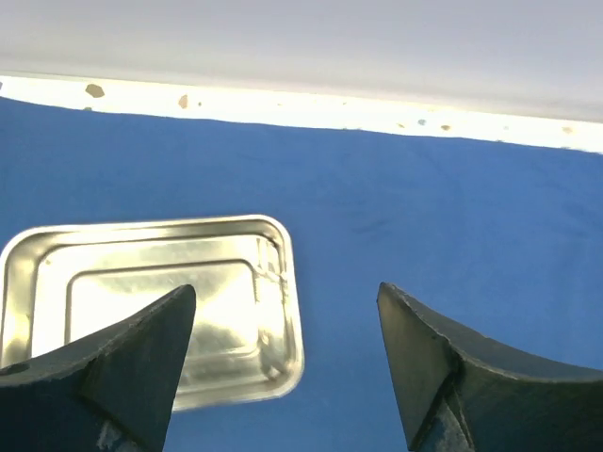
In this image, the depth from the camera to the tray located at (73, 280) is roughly 339 millimeters.
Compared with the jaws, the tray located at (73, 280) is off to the left.
